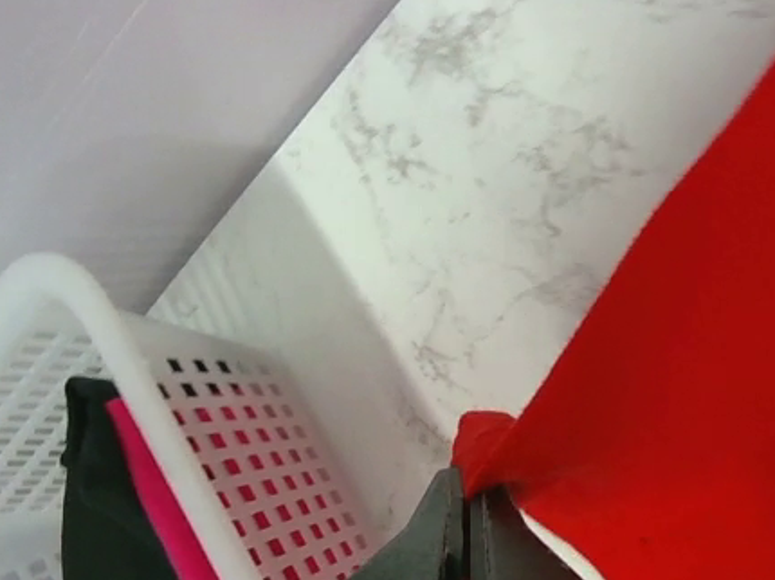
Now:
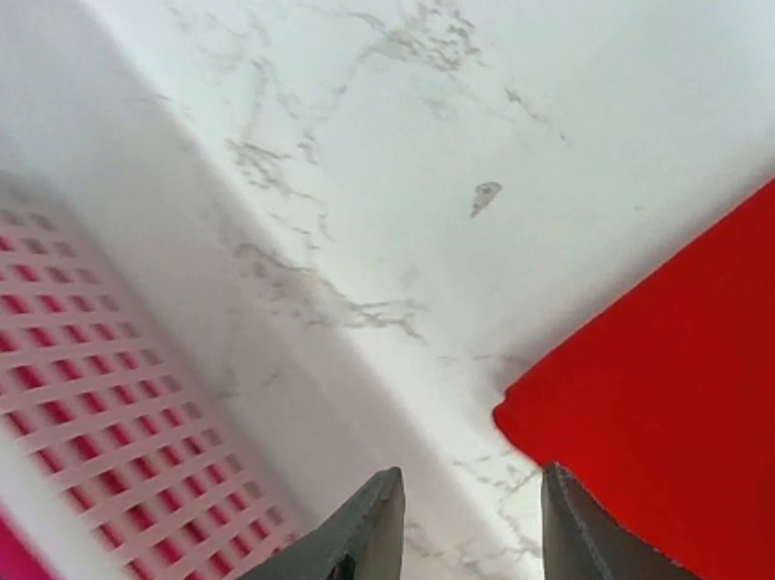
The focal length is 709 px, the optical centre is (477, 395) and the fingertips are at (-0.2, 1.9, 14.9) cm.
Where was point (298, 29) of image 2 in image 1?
[473, 272]
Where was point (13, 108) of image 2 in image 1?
[263, 298]
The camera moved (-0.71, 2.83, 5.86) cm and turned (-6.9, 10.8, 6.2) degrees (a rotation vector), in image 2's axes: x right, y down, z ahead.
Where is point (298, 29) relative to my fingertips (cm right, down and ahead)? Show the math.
Same point in image 1: (473, 272)
Lens distortion: small
Corrected for the turn = (473, 272) rotated by (6.9, -10.8, -6.2) degrees = (317, 187)
Disparity in y = 187 - 29 = 158 px
Pixels from centre = 187 - 395 = -208 px
Depth = (focal length · move down - pixels from centre · move ahead) / disparity = (709 · 2.83 - (-208) · 5.86) / 158 = (2006.47 - (-1218.88)) / 158 = 3225.35 / 158 = 20.4 cm
Right of the camera = (x - centre x) · depth / focal length = (298 - 477) · 20.4 / 709 = -5.2 cm
Down from the camera = (y - centre y) · depth / focal length = (29 - 395) · 20.4 / 709 = -10.5 cm
From the fingertips = (right, down, depth) - fingertips = (-5.2, -10.5, 20.4) - (-0.2, 1.9, 14.9) = (-5.0, -12.4, 5.5) cm
Between the fingers? no
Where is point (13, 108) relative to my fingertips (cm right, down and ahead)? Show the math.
Same point in image 1: (263, 298)
Lens distortion: small
Corrected for the turn = (263, 298) rotated by (6.9, -10.8, -6.2) degrees = (84, 231)
Disparity in y = 231 - 108 = 123 px
Pixels from centre = 231 - 395 = -164 px
Depth = (focal length · move down - pixels from centre · move ahead) / disparity = (709 · 2.83 - (-164) · 5.86) / 123 = (2006.47 - (-961.04)) / 123 = 2967.51 / 123 = 24.1 cm
Right of the camera ≈ -16.0 cm
Down from the camera ≈ -9.9 cm
From the fingertips = (right, down, depth) - fingertips = (-16.0, -9.9, 24.1) - (-0.2, 1.9, 14.9) = (-15.8, -11.8, 9.2) cm
Between the fingers? no
